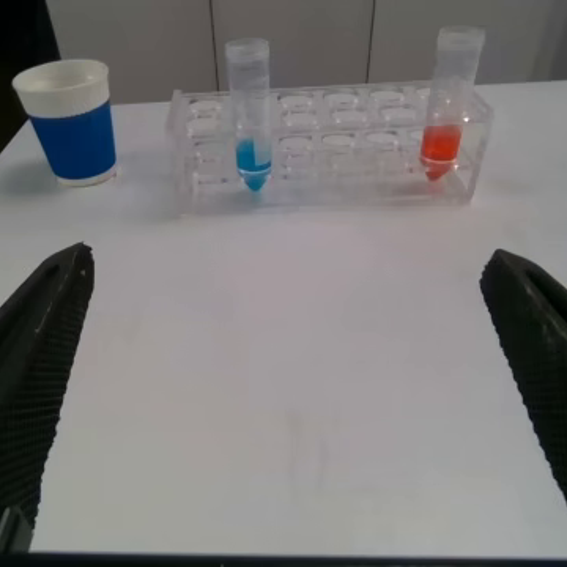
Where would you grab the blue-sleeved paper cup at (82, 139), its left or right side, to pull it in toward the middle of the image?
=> right
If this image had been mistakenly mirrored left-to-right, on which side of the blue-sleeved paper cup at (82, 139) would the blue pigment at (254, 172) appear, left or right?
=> left
